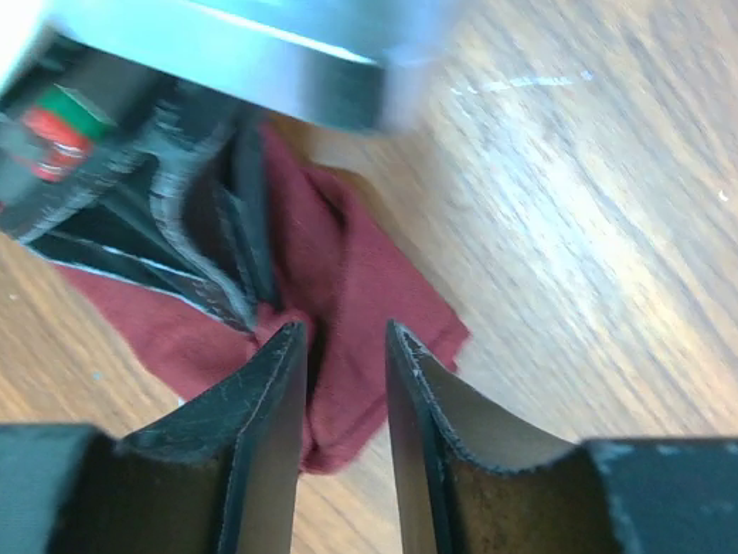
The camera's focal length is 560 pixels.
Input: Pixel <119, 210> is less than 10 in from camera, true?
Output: Yes.
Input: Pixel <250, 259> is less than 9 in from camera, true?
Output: Yes.
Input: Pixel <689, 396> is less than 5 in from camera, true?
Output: No.
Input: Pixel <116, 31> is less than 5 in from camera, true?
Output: Yes.
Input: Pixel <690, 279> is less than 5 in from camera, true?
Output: No.
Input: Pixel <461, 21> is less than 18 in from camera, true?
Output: Yes.
